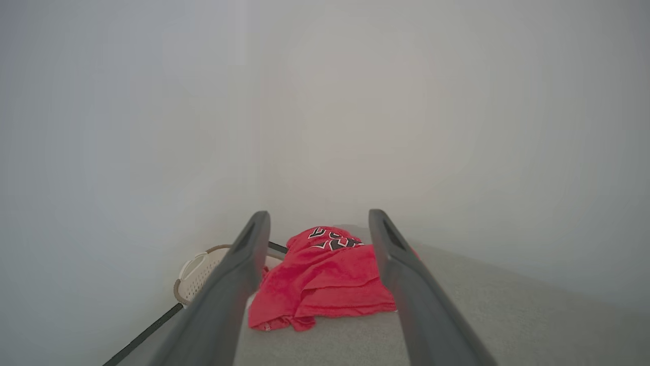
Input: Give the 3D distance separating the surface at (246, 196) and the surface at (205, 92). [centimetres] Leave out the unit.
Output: 38
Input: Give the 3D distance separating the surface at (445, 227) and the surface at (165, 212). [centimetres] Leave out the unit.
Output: 73
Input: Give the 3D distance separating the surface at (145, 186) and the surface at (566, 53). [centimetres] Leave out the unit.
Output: 89
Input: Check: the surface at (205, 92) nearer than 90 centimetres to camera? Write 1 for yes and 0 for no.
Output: 1
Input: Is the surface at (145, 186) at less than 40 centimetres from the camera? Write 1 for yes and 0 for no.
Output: 0
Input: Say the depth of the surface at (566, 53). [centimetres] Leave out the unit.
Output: 44
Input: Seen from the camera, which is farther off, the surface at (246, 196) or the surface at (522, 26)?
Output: surface at (246, 196)
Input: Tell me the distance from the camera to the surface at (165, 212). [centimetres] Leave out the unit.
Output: 61
